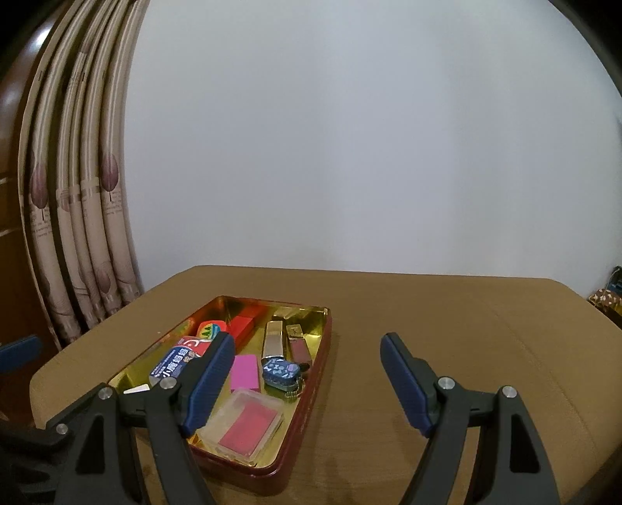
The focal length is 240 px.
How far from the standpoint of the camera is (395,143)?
1.733ft

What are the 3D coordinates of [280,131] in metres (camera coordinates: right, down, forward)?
(-0.063, -0.339, 0.559)

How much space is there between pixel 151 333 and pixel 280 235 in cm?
42.3

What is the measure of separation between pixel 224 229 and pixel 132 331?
1.342 ft

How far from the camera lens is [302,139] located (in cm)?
55.9

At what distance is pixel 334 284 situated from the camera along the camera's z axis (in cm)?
53.3

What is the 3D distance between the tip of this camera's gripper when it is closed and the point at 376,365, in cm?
18.3

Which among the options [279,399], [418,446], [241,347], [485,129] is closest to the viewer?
[418,446]

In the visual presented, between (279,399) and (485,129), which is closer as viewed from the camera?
(279,399)

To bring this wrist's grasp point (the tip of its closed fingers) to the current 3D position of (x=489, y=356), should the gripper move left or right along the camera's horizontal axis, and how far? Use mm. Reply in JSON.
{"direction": "right", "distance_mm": 257}

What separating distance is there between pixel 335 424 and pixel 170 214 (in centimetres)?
72.6

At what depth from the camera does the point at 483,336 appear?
28.7cm

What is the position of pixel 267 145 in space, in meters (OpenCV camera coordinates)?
(-0.099, -0.305, 0.574)

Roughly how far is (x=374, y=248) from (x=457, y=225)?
0.255 metres

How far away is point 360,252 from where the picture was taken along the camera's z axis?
63.6cm

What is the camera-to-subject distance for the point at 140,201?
2.163ft

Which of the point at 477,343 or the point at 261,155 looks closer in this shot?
the point at 477,343

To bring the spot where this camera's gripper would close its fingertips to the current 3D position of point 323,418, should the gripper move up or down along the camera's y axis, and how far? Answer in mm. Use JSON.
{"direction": "down", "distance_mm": 112}

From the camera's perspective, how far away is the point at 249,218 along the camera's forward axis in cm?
63.9

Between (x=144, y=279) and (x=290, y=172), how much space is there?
0.655 metres

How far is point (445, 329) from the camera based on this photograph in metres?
0.323

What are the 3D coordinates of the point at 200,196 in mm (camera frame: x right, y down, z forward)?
(-306, -187, 634)

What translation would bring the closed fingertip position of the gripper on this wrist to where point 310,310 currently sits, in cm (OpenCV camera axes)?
(0.7, 3.4, 20.0)

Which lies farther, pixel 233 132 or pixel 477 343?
pixel 233 132

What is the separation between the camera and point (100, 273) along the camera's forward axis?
0.600 meters

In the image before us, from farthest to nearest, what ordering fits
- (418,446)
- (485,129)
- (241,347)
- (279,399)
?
1. (485,129)
2. (241,347)
3. (279,399)
4. (418,446)

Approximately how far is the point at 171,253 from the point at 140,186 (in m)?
0.265
